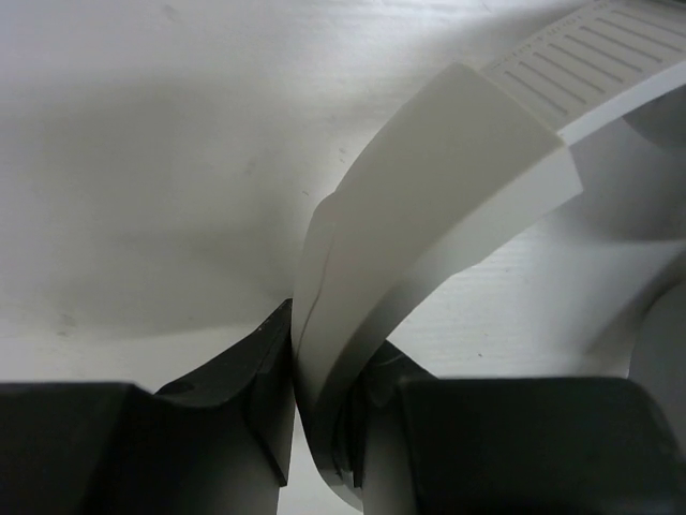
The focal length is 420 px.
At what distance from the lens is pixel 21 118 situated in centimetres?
11.6

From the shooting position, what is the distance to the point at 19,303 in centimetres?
13.9

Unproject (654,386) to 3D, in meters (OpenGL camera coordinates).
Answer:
(0.129, -0.051, -0.173)

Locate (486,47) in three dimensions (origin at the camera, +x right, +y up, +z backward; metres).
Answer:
(0.043, 0.066, -0.127)

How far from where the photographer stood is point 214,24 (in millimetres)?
113

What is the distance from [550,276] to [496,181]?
0.377 ft

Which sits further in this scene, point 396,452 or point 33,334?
point 33,334

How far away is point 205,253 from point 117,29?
0.068 meters

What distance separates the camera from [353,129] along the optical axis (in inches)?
5.17

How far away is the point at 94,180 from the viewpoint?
0.126 metres

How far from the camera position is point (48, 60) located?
11.1 centimetres

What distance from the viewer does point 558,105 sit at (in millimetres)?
75

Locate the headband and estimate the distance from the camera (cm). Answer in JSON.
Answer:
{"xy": [450, 203], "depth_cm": 7.5}

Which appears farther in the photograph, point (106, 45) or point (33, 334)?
point (33, 334)

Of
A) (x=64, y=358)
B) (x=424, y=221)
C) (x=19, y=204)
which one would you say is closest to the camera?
(x=424, y=221)

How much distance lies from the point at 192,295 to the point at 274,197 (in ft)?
0.151

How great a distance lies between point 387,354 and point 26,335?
5.15 inches

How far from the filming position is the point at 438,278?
7.6 centimetres
